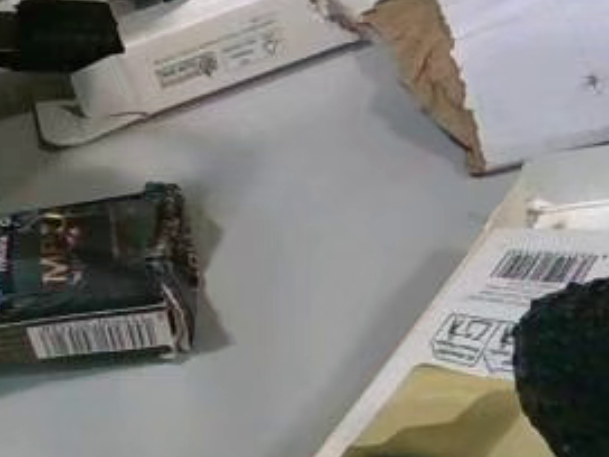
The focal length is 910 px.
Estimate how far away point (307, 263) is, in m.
0.208
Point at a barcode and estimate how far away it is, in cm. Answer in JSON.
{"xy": [144, 328], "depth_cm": 19.6}
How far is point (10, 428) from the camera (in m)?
0.201
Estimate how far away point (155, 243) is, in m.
0.205
